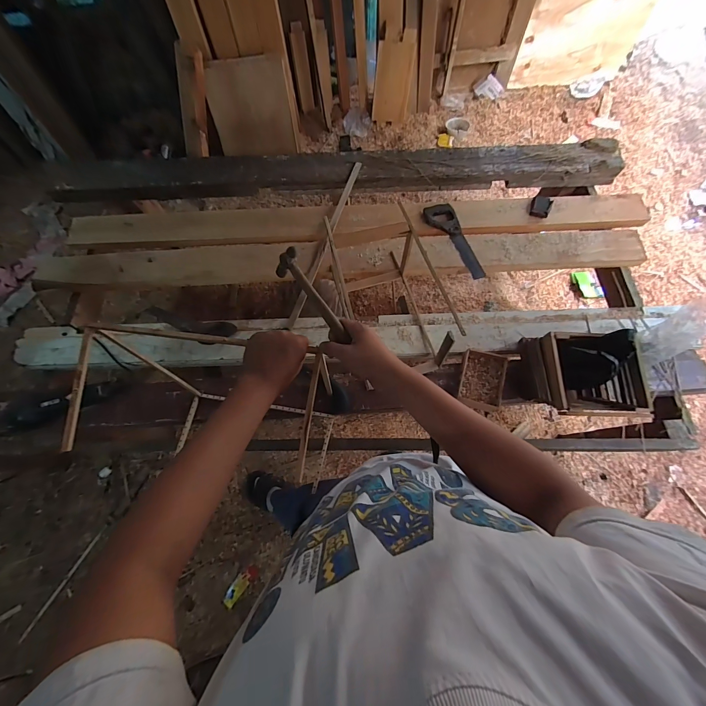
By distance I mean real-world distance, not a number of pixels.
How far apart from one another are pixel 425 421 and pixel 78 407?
0.55 m

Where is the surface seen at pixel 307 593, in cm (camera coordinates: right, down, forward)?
(-3.0, 15.9, 21.4)

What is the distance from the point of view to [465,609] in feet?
0.55

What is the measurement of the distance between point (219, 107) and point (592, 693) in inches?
88.64

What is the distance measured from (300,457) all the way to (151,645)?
49.16 inches

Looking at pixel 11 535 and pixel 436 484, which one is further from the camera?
pixel 11 535

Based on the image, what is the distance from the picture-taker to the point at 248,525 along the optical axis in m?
1.41

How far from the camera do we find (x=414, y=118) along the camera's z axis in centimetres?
194.6

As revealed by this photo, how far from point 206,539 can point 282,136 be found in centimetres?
207.4

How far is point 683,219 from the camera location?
74.13 inches

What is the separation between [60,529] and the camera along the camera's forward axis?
1.45 meters

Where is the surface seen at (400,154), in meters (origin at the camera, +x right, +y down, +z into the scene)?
(0.175, -0.731, 1.187)

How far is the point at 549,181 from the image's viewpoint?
45.94 inches

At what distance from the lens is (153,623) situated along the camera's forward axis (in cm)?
28.1

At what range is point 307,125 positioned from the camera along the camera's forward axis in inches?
80.13

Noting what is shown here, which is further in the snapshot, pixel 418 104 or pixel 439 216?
pixel 418 104

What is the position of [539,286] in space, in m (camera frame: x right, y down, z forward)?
(0.951, -0.341, 1.644)

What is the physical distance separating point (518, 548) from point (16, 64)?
2.63 m

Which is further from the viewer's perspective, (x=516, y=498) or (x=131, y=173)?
(x=131, y=173)

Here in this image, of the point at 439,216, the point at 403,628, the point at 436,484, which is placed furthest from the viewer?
the point at 439,216

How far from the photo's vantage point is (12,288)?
71.19 inches

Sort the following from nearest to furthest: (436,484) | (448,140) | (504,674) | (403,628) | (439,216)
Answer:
(504,674) → (403,628) → (436,484) → (439,216) → (448,140)

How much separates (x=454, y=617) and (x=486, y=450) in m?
0.26
